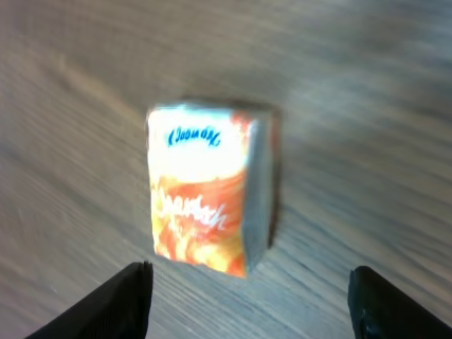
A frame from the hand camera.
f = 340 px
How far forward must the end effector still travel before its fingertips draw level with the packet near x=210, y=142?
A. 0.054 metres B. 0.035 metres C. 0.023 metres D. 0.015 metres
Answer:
A
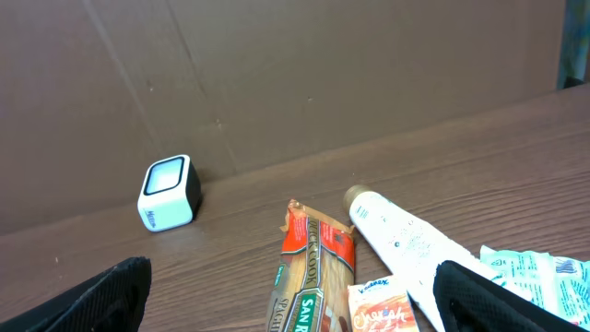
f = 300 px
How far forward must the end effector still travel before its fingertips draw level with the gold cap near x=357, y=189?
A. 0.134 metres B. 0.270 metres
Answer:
B
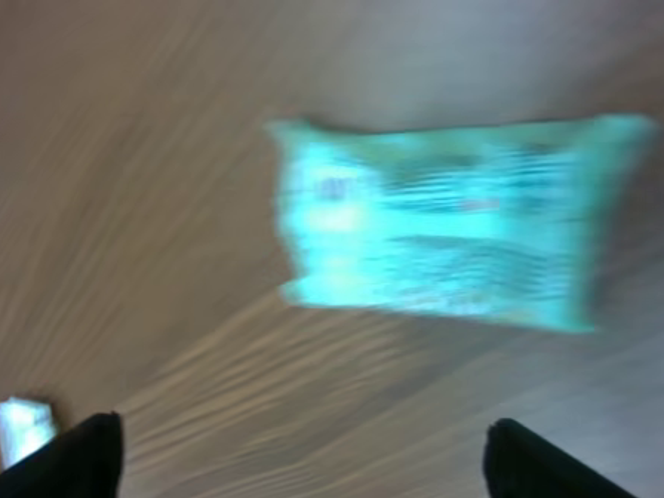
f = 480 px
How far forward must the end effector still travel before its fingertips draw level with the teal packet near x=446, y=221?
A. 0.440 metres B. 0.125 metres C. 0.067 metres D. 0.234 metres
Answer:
B
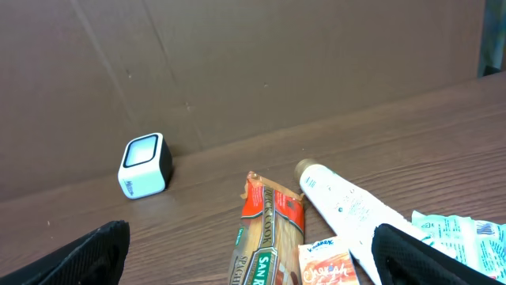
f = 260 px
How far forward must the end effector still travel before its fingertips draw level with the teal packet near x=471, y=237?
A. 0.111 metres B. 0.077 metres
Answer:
A
